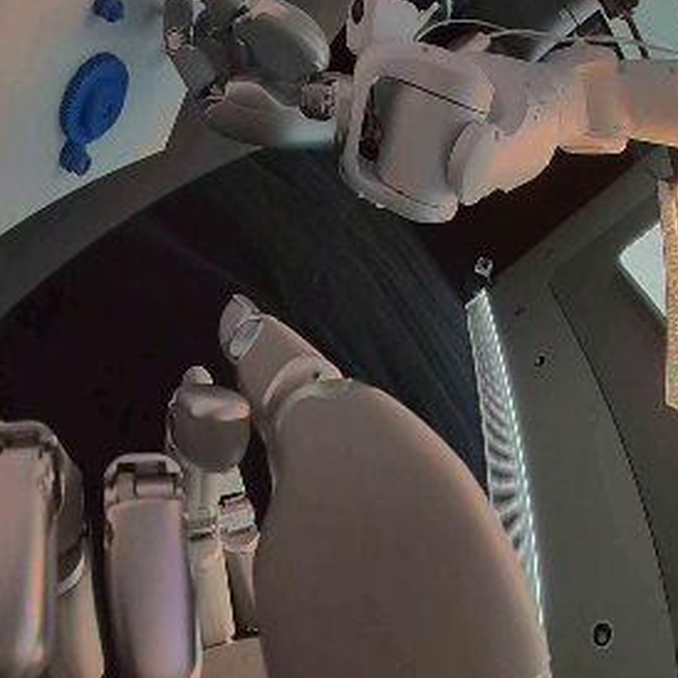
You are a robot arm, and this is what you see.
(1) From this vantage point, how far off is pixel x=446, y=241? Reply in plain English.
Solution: The z-distance from the camera to pixel x=446, y=241 is 299 cm.
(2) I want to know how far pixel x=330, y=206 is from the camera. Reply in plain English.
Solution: In camera coordinates, pixel x=330, y=206 has a depth of 169 cm.
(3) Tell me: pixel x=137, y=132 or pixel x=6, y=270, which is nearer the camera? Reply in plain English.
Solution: Measured from the camera, the closer of pixel x=137, y=132 and pixel x=6, y=270 is pixel x=6, y=270.
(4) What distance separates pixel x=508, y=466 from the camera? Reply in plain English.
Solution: The estimated depth of pixel x=508, y=466 from the camera is 167 cm.
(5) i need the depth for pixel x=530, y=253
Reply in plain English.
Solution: In this image, the depth of pixel x=530, y=253 is roughly 294 cm.
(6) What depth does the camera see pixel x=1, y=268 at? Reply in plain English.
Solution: The distance between the lens and pixel x=1, y=268 is 19 cm.
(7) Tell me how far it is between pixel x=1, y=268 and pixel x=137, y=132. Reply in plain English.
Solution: In the real scene, pixel x=1, y=268 and pixel x=137, y=132 are separated by 17 cm, point to point.
